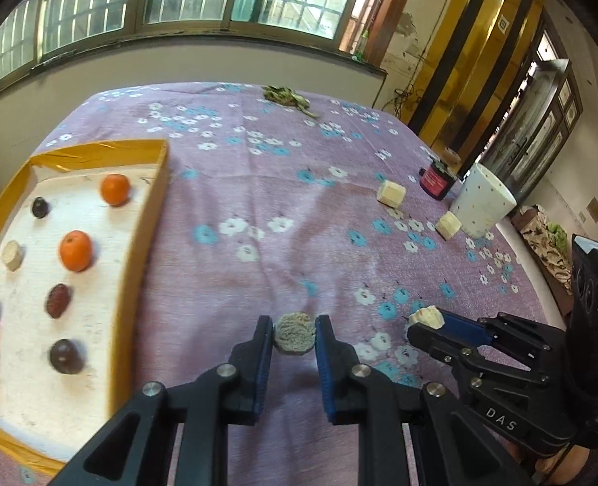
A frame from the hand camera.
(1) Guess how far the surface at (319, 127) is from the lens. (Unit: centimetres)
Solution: 44.9 centimetres
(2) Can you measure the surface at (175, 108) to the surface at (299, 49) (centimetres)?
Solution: 96.3 centimetres
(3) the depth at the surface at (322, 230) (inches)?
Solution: 10.2 inches
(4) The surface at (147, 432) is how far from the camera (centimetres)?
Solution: 4.2 centimetres
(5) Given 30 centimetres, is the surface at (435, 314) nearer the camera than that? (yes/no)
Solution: yes
